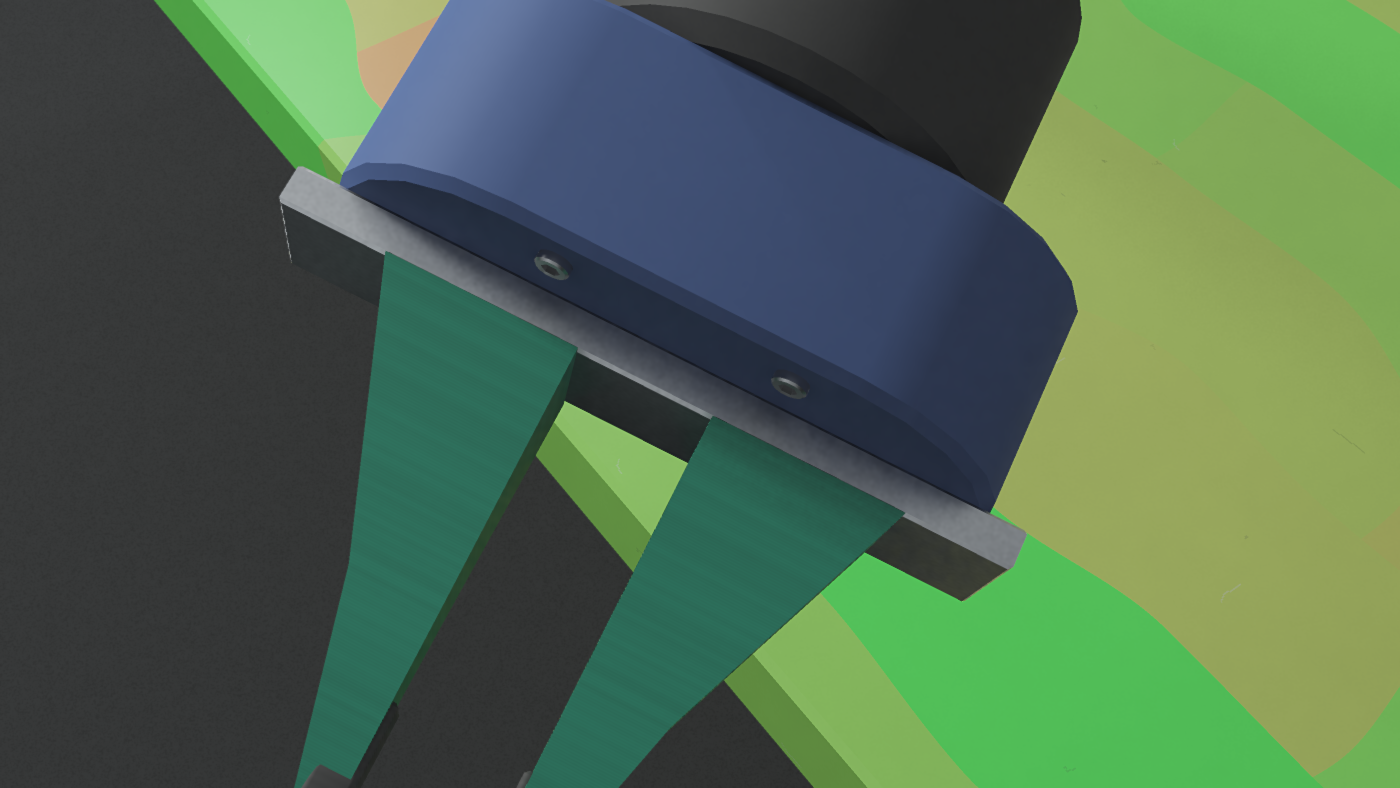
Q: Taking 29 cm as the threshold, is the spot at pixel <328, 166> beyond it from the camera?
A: yes
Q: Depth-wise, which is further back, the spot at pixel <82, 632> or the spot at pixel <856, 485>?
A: spot at pixel <82, 632>
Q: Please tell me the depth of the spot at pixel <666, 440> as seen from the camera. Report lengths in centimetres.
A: 25.8
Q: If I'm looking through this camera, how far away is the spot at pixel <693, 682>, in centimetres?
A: 23.4
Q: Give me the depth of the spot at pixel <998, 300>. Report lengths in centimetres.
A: 23.7
